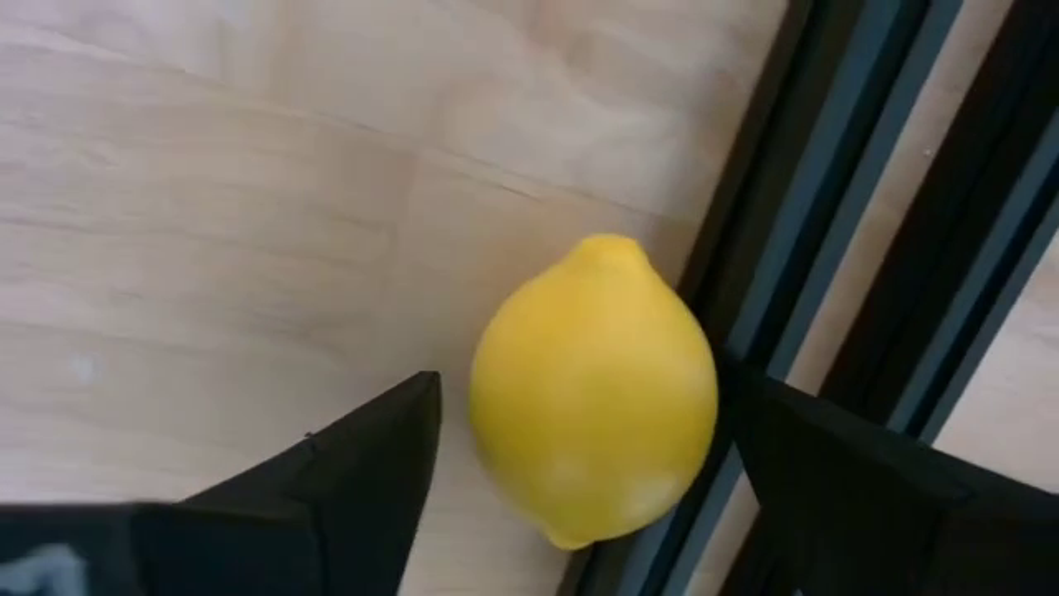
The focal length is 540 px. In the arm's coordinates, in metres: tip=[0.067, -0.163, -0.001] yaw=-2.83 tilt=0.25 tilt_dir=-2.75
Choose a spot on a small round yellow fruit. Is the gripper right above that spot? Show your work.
Small round yellow fruit: at (596, 389)
Going straight down, the gripper lands at: (583, 390)
Error right in the image ≈ -0.006 m (measured in the arm's xy plane; from this camera angle, the point appears right of the landing spot)
Error up in the image ≈ 0.011 m
Image right, in the arm's axes = (cos(yaw), sin(yaw)) = (cos(-2.83), sin(-2.83)) = (-0.952, -0.307)
Image up, in the arm's axes = (-sin(yaw), cos(yaw)) = (0.307, -0.952)
Move = error right × image right + error up × image up = -0.006 × (-0.952, -0.307) + 0.011 × (0.307, -0.952) = (0.009, -0.009) m
Target = tip + move = (0.067, -0.163) + (0.009, -0.009) = (0.076, -0.172) m
Length of the move = √(0.009² + (-0.009)²) = 0.013 m
Lined up (within 0.02 m)? 0.013 < 0.02, so yes
